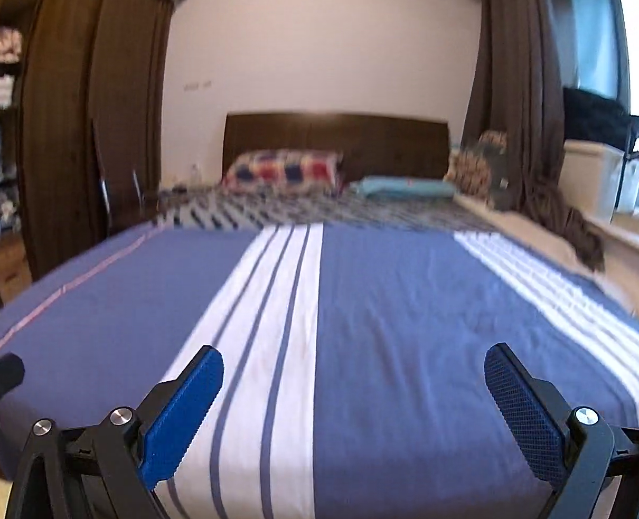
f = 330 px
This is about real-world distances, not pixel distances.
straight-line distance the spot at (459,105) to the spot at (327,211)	53.5 inches
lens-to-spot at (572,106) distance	41.3 inches
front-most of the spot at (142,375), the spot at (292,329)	the spot at (142,375)
